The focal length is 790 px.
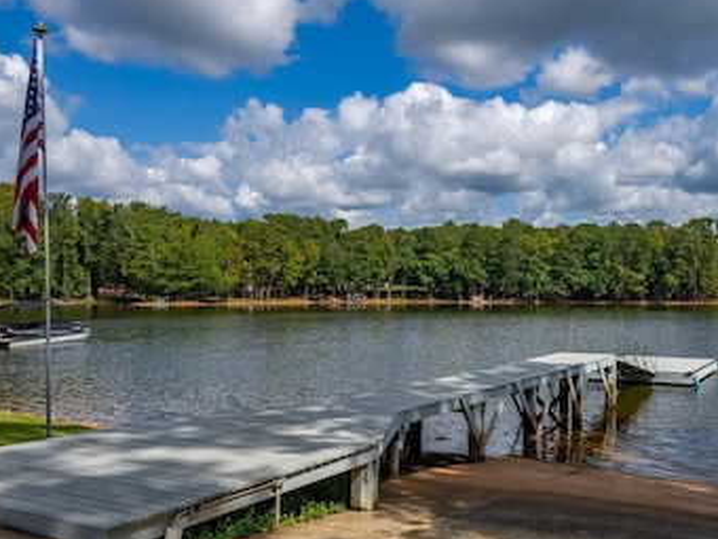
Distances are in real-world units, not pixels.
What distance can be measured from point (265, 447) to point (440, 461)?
6226mm

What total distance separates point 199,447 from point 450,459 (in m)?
7.05

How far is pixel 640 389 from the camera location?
29.7 meters

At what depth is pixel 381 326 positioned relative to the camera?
205 feet

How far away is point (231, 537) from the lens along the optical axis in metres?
7.62

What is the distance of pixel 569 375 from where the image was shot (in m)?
21.6

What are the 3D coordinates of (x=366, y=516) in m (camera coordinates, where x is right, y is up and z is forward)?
(0.10, -2.88, 9.13)

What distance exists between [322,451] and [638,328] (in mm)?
59813

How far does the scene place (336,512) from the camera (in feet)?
30.4

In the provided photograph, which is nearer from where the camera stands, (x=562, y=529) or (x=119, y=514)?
(x=119, y=514)

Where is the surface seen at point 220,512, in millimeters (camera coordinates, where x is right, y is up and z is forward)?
(-1241, -2222, 7323)

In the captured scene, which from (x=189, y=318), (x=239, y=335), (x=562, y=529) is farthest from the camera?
(x=189, y=318)

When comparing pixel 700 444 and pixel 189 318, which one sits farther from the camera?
pixel 189 318

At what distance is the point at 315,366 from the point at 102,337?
20737mm

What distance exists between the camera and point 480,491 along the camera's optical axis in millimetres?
11119

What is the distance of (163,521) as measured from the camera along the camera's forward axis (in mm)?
6722

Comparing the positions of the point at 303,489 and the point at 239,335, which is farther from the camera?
the point at 239,335

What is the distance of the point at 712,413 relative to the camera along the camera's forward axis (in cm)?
2349

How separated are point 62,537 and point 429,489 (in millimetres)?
6105

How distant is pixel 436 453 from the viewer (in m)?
16.4

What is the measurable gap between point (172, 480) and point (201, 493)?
0.63m

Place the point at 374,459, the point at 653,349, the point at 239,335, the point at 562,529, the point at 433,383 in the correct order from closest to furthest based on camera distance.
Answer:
the point at 562,529 → the point at 374,459 → the point at 433,383 → the point at 653,349 → the point at 239,335

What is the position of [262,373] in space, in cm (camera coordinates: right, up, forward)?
(-375, -418, 3215)
